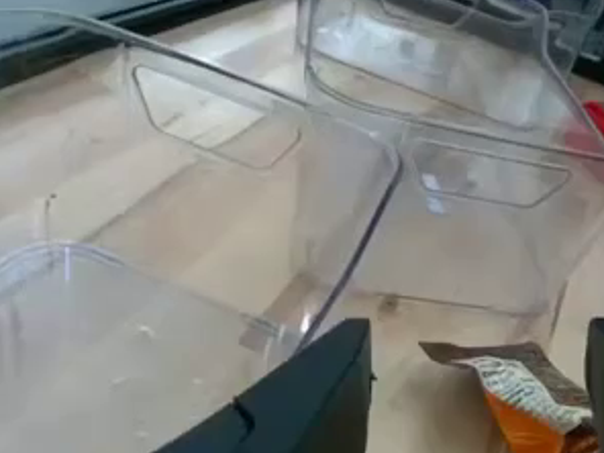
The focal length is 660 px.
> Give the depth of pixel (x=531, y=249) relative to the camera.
31.8 centimeters
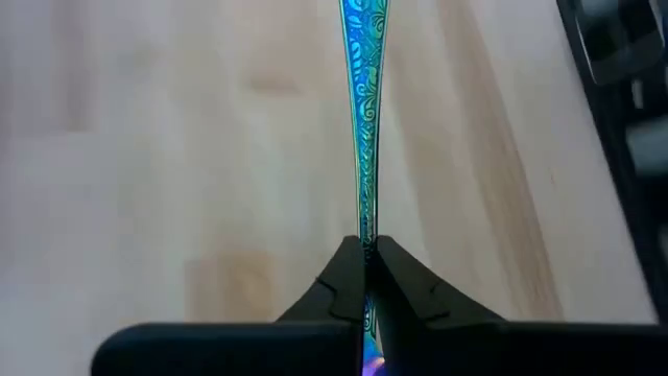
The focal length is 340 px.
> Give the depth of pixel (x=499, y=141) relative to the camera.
21.2 centimeters
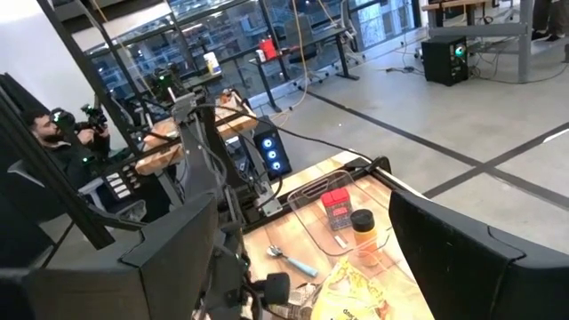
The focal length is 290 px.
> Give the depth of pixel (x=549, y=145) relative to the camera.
196.3 centimeters
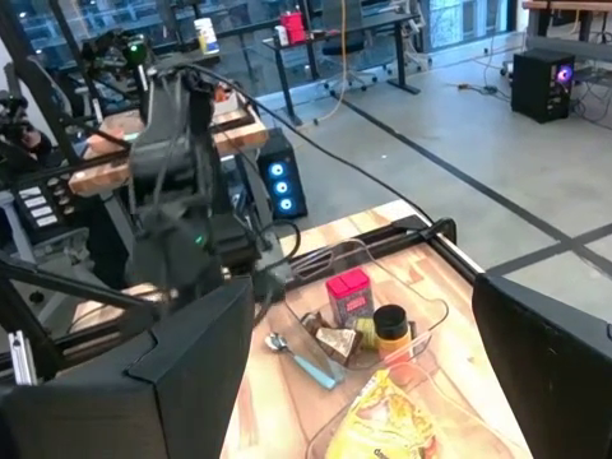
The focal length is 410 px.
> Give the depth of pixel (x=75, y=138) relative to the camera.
182.7 centimeters
